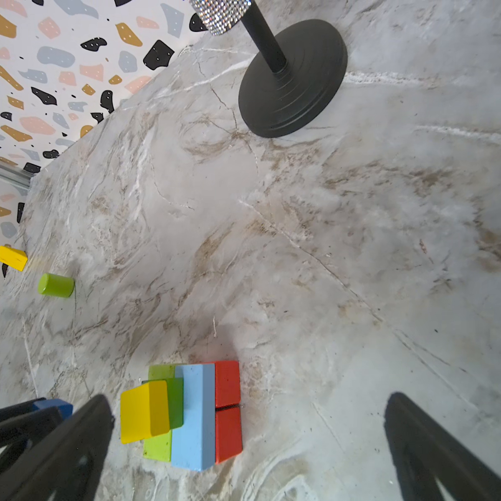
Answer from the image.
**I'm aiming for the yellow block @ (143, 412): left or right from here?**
left

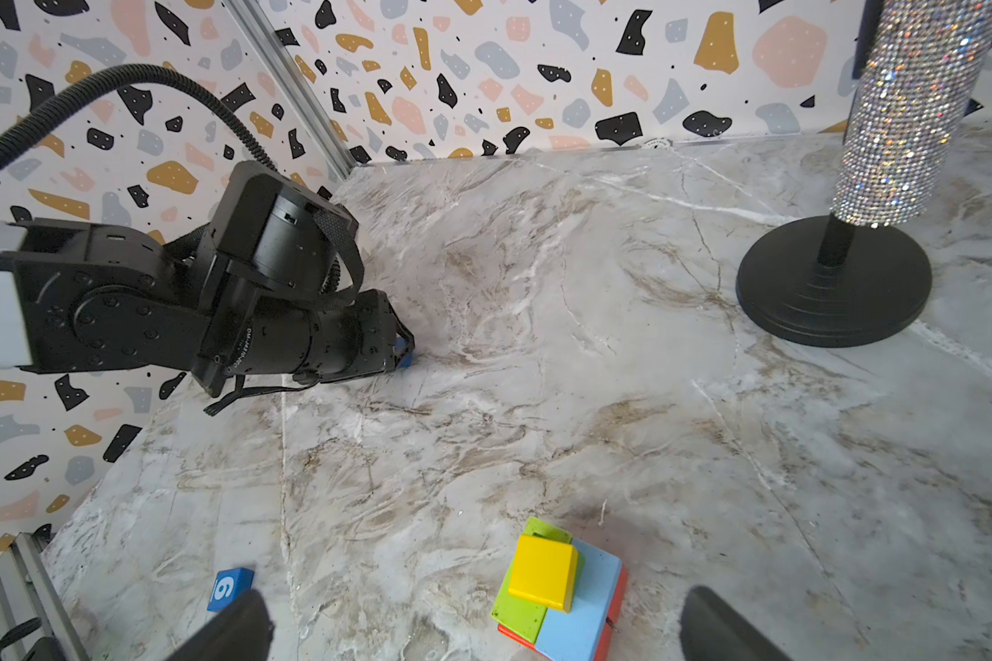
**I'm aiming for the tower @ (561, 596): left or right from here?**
right

